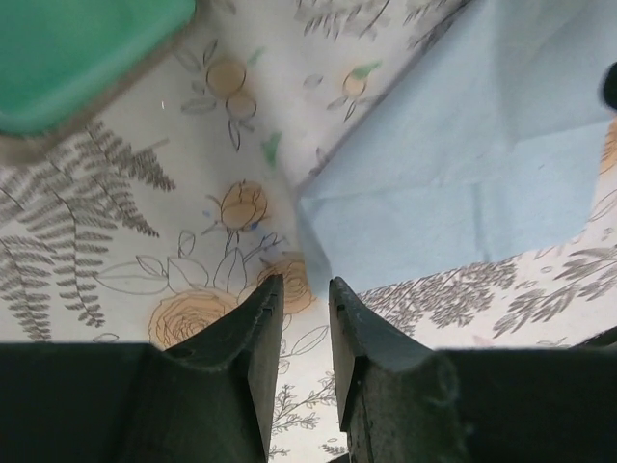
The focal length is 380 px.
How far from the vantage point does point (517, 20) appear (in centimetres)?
13.1

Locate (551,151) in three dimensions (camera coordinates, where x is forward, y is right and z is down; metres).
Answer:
(0.154, 0.100, -0.034)

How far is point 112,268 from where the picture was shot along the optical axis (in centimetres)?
13.8

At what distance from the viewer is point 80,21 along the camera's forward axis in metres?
0.082

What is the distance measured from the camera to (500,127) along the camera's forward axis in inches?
5.72

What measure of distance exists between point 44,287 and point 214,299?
6.1cm

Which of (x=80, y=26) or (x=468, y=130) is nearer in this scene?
(x=80, y=26)

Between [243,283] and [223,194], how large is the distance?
38mm

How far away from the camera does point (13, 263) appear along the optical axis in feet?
0.426

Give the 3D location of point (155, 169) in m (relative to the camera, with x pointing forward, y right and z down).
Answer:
(0.127, -0.052, -0.022)

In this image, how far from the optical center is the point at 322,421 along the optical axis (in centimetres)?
19.3

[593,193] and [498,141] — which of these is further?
[593,193]

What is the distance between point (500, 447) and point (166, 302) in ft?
0.457

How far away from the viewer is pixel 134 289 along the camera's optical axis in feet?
0.469

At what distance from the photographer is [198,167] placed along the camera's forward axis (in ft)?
0.424

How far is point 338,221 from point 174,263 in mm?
65

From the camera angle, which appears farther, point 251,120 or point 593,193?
point 593,193
